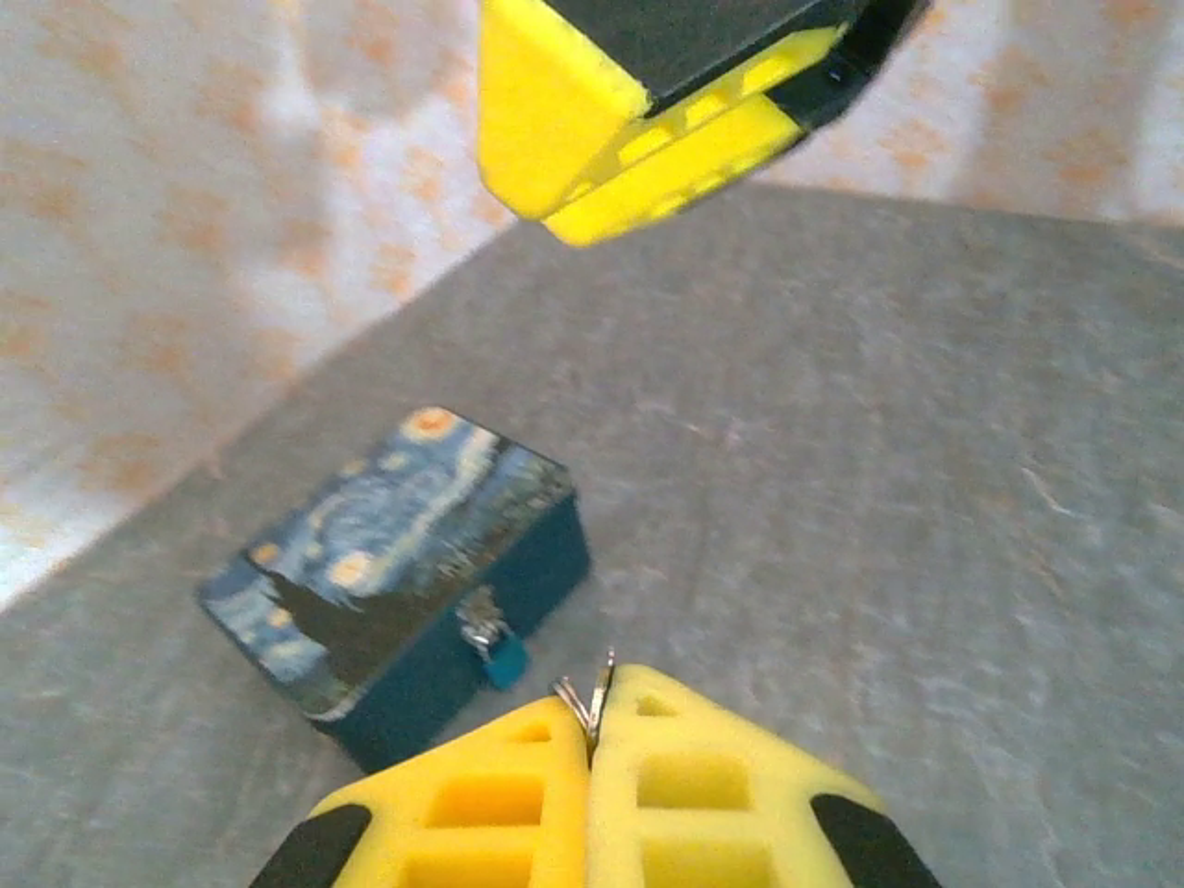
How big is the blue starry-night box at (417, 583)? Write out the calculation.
Physical size ≈ 17.2 cm
Endpoints: (282, 693), (561, 467)
Apparent size = √((561 − 282)² + (693 − 467)²) = 359 px
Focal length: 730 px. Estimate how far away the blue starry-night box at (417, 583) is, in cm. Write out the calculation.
Depth = focal length × physical size / apparent size = 730 × 17.2 / 359 = 35.0 cm
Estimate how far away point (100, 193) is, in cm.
48.4
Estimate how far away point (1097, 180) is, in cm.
61.8
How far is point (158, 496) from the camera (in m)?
0.560
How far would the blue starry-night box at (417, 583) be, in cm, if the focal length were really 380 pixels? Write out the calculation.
Depth = focal length × physical size / apparent size = 380 × 17.2 / 359 = 18.2 cm
